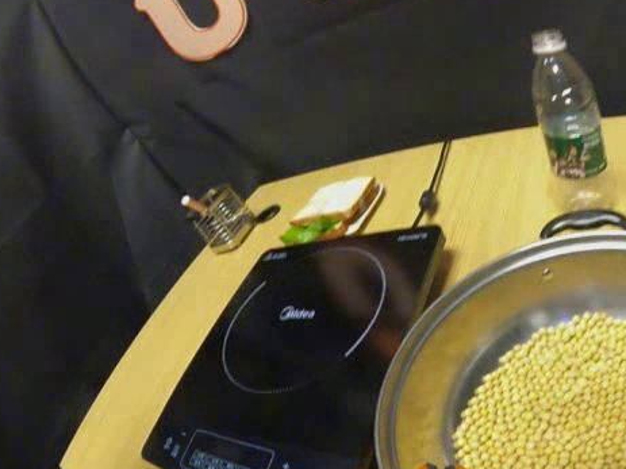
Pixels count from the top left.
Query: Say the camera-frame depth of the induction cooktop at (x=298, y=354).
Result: ~358 mm.
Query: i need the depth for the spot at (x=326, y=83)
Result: ~771 mm.
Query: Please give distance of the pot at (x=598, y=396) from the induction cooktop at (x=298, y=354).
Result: ~241 mm.
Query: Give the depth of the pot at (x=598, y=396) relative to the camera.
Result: ~209 mm.
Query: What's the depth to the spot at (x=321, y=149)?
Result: ~876 mm.
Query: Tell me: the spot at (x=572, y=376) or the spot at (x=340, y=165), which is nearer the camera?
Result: The spot at (x=572, y=376).
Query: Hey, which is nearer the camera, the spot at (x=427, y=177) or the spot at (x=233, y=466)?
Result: The spot at (x=233, y=466).
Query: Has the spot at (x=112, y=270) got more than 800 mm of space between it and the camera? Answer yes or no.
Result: Yes.
